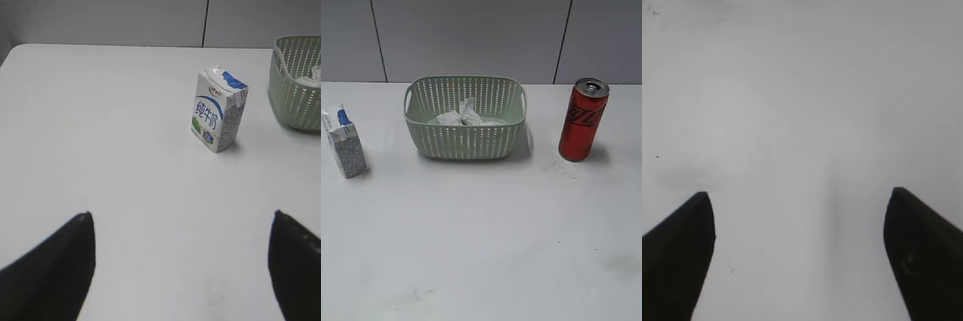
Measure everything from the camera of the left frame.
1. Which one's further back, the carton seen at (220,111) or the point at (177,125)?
The point at (177,125).
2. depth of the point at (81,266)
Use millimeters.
107 mm.
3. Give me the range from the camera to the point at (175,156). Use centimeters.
47.6 cm.
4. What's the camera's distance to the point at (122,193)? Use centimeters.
42.8 cm.
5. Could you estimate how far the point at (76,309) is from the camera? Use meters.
0.105 m.
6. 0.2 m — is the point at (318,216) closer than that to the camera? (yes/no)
No.
